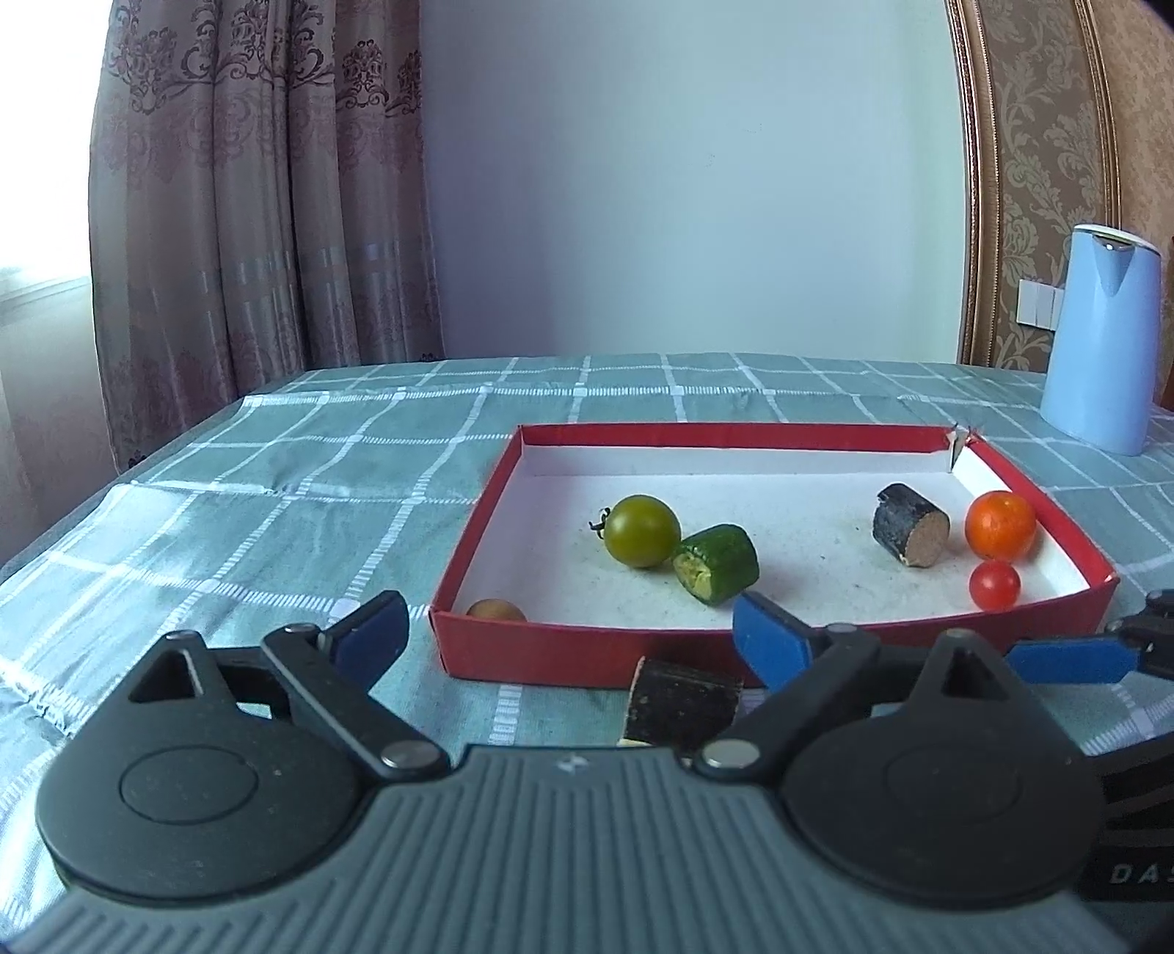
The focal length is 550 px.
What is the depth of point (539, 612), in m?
0.23
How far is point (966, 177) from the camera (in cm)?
74.8
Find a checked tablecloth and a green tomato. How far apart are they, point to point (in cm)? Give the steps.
Checked tablecloth: at (308, 470), depth ≈ 38.2 cm
Green tomato: at (641, 530), depth ≈ 24.8 cm
Offset in the image plane ≈ 23.3 cm
Depth offset = 38.2 - 24.8 = 13.4 cm
Straight-line distance = √(offset in the image plane² + depth offset²) = √(23.3² + 13.4²) = 26.9 cm
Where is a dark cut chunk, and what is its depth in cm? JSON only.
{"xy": [682, 701], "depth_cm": 15.1}
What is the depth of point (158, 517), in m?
0.32
